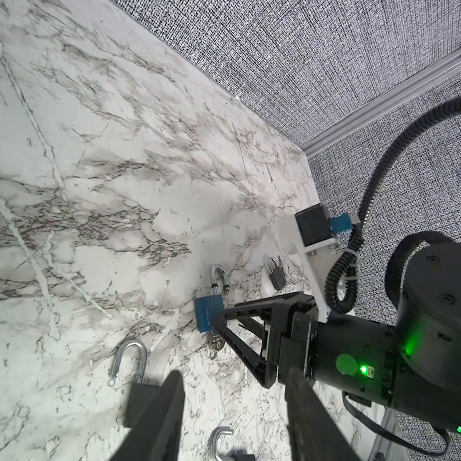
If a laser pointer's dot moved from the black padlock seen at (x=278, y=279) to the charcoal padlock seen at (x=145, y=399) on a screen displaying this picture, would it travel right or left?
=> left
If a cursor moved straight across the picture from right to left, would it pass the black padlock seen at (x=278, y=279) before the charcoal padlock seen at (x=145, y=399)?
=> yes
